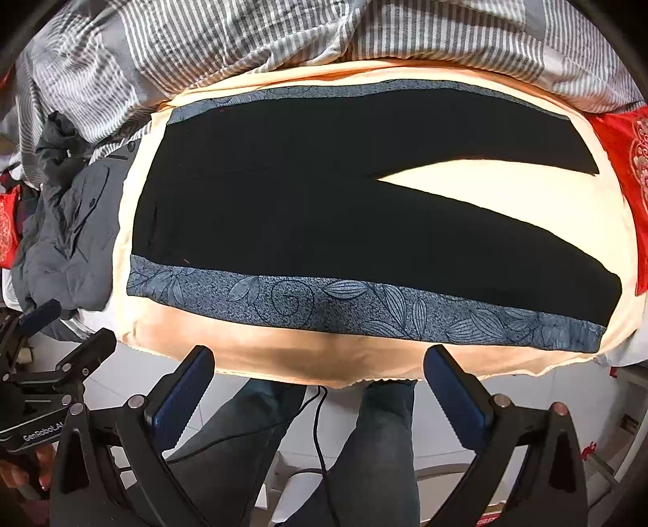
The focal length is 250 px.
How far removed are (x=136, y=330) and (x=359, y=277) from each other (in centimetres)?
37.0

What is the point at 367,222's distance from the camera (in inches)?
10.66

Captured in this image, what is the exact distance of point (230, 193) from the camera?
0.990 ft

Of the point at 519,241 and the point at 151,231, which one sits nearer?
the point at 519,241

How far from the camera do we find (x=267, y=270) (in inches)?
11.25

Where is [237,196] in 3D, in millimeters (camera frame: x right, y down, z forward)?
(-105, -106, 300)

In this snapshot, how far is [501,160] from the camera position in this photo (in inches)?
9.59

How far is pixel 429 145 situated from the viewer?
26.4 centimetres

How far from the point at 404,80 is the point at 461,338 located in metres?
0.371

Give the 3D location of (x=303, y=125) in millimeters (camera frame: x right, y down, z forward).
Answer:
(-22, -211, 299)

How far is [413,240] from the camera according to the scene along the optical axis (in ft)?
0.849

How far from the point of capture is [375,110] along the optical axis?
11.24 inches

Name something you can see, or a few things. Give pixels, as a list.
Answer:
- black cable (316,444)

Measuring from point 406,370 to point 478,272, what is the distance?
139 mm

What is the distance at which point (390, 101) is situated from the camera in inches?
11.04

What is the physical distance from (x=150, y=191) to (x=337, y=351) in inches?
15.14
